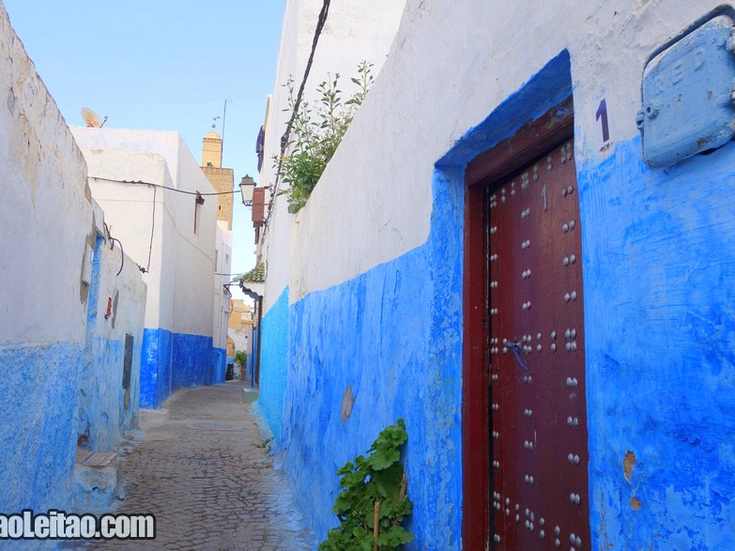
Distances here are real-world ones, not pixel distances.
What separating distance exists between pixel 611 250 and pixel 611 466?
0.51m

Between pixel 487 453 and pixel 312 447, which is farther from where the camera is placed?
pixel 312 447

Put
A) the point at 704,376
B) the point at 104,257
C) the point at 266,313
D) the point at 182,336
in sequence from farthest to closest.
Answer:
the point at 182,336
the point at 266,313
the point at 104,257
the point at 704,376

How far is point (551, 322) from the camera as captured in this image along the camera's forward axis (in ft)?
6.84

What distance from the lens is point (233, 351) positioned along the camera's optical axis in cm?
4178

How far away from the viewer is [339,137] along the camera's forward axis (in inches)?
260

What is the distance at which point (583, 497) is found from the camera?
183 centimetres

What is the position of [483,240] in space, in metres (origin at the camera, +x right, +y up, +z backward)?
(0.51, 0.15, -2.70)

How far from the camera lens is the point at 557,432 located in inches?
79.1

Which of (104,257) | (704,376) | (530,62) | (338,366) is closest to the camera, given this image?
(704,376)

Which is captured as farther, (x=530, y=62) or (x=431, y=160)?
(x=431, y=160)

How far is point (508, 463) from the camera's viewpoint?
2.37m

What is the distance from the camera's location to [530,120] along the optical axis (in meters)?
2.23

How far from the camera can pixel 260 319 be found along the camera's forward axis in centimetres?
1953

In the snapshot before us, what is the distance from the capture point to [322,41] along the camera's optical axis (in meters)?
9.19

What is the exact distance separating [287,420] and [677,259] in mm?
6586

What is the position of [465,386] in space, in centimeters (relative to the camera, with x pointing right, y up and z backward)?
(41, -47, -260)

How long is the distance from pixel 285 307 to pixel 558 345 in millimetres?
7217

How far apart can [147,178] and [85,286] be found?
10.1 meters

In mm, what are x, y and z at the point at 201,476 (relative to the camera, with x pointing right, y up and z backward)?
(-1863, -2253, -6880)

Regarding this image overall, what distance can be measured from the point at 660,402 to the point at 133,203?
15038 mm

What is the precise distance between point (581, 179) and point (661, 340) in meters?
0.53

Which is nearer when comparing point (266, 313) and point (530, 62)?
point (530, 62)
